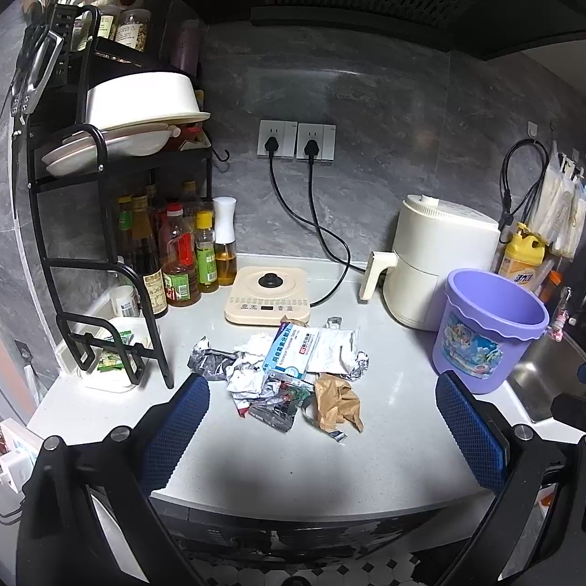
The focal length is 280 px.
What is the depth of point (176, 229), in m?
0.499
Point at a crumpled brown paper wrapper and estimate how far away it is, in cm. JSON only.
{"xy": [337, 401], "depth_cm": 34.5}
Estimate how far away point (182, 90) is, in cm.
26.7
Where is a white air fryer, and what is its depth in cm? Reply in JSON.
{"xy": [441, 263], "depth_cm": 49.3}
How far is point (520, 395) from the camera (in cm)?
41.0
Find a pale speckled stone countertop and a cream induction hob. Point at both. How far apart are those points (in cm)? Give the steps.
Pale speckled stone countertop: at (390, 442), depth ≈ 34.0 cm
Cream induction hob: at (269, 302), depth ≈ 56.7 cm
Gap in the image plane ≈ 27.2 cm
Depth gap = 56.7 - 34.0 = 22.7 cm
Total distance = √(gap in the image plane² + depth gap²) = √(27.2² + 22.7²) = 35.4 cm
